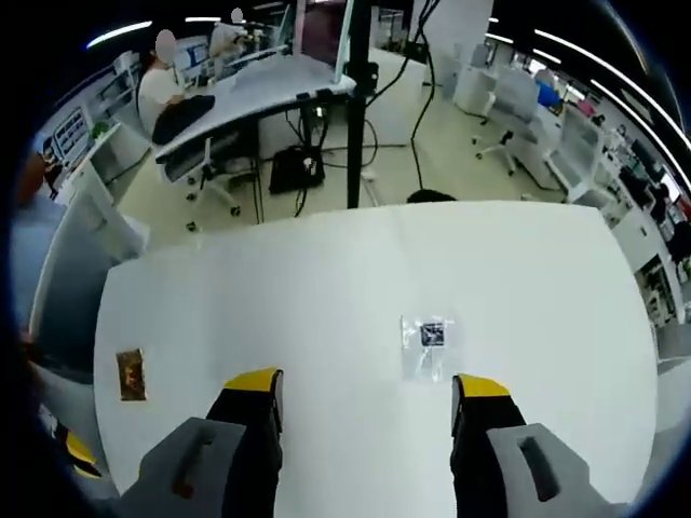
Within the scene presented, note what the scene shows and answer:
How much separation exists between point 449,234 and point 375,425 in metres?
0.222

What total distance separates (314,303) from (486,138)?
2657 mm

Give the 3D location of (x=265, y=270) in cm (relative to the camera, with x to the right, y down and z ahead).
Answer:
(-9.9, 0.0, 22.2)

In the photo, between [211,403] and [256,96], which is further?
[256,96]

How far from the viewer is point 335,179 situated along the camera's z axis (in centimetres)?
136.0

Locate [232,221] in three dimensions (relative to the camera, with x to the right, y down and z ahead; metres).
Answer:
(-0.749, -0.286, 1.170)

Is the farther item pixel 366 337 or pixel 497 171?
pixel 497 171

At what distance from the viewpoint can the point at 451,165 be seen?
1.556 m

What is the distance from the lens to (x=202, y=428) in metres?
0.043

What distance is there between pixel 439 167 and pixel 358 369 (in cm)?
170.0

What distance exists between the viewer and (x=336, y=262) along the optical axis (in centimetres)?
23.1

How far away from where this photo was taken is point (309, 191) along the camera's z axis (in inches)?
51.29

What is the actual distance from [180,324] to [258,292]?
101 millimetres

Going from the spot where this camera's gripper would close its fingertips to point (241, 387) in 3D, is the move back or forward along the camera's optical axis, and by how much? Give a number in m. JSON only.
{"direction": "back", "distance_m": 0.053}

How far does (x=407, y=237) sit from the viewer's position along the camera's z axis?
253 millimetres

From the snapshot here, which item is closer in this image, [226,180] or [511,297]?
[511,297]

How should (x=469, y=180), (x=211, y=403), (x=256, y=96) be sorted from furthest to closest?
1. (x=469, y=180)
2. (x=256, y=96)
3. (x=211, y=403)

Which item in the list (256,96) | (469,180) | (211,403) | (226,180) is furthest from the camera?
(469,180)

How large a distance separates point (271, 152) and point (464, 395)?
1.706 meters

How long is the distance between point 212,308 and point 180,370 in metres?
0.078

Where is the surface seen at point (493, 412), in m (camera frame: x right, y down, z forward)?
(0.050, 0.054, 0.063)

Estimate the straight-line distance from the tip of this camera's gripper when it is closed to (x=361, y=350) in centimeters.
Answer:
6.4

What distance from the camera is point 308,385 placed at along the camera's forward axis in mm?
170

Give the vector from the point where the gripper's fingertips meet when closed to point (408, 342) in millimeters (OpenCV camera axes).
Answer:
(32, 9, 66)

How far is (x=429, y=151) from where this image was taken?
1.627 m

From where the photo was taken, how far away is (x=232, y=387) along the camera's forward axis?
2.84 inches

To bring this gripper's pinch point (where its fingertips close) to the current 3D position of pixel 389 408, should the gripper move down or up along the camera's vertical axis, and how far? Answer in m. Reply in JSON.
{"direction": "down", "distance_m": 0.060}
